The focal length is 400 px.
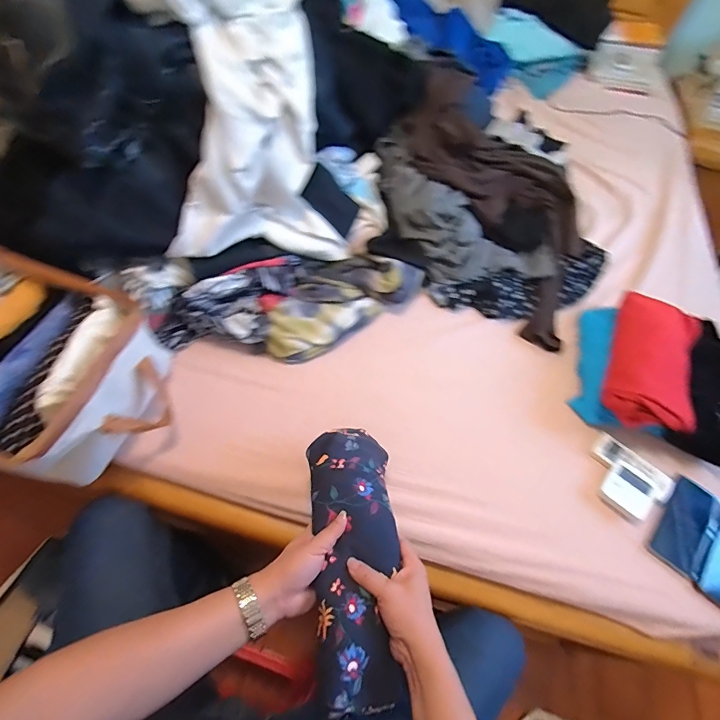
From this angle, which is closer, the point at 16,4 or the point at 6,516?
the point at 16,4

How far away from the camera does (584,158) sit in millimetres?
1154

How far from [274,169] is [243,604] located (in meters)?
0.674

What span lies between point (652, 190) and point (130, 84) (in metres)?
1.220

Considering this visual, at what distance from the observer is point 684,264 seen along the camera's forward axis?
38.80 inches

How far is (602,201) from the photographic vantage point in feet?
3.563

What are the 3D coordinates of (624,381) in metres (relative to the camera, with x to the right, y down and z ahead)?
(0.474, 0.040, 0.724)

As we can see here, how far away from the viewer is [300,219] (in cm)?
79.4

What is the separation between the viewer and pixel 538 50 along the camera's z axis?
1.371 metres

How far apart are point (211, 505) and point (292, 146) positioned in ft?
2.101

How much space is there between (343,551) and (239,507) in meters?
0.257

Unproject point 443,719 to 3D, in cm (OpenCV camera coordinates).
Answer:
(8.3, 35.8, 38.4)

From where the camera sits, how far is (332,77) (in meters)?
0.849

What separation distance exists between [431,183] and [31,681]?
0.996m

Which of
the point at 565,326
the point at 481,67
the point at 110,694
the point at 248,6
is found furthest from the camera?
the point at 481,67

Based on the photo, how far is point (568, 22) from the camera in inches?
53.00

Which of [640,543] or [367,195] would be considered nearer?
[640,543]

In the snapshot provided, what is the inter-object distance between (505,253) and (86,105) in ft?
2.575

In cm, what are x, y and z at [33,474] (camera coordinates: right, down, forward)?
(-47.6, 16.8, 56.6)

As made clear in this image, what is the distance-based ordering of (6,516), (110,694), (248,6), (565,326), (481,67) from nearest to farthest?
(110,694), (248,6), (565,326), (6,516), (481,67)

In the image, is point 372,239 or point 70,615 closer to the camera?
point 70,615

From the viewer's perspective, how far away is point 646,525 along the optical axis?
646mm

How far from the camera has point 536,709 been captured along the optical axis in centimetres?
91.7
